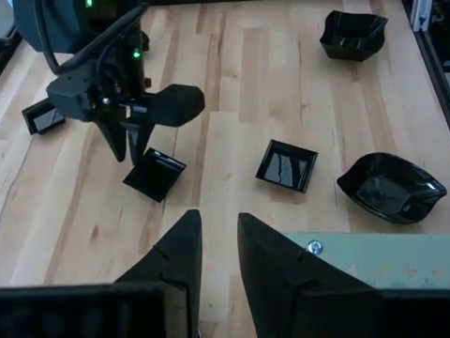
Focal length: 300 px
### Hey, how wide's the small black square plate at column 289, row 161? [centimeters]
Roughly 6.2 cm.

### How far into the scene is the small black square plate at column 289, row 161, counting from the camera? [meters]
0.387 m.

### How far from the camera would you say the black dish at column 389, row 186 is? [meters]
Looks like 0.342 m.

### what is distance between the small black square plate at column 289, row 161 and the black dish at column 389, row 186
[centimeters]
11.4 cm

